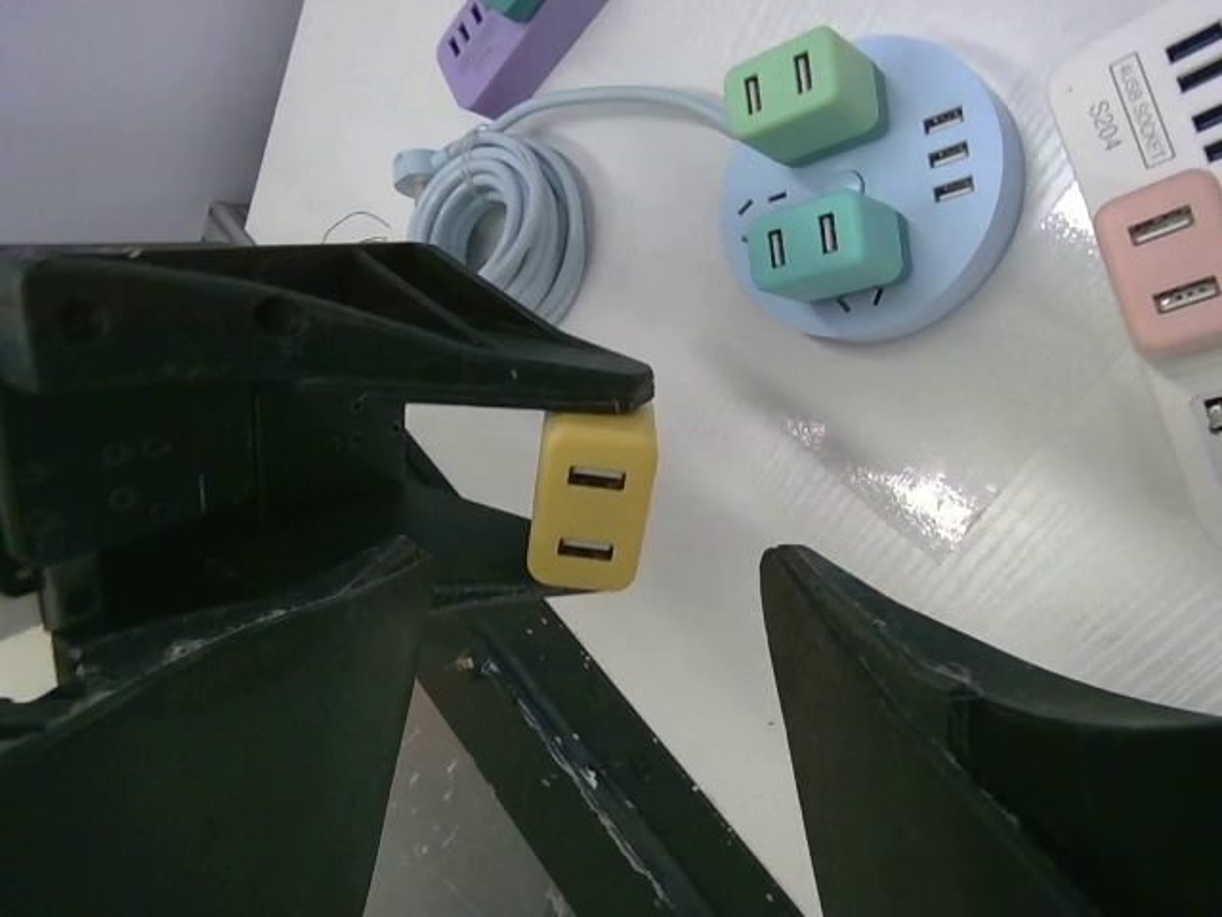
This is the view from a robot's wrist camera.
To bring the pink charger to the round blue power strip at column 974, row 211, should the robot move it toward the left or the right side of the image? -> Left
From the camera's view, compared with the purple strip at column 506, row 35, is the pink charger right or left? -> Right
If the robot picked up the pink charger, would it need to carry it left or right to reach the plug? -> Left
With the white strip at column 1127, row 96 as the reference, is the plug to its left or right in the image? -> Left
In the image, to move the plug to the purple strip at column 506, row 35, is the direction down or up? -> Up
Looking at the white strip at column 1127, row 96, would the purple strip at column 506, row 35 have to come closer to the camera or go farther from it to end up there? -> Closer
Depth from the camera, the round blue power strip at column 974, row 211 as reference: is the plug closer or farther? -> Closer
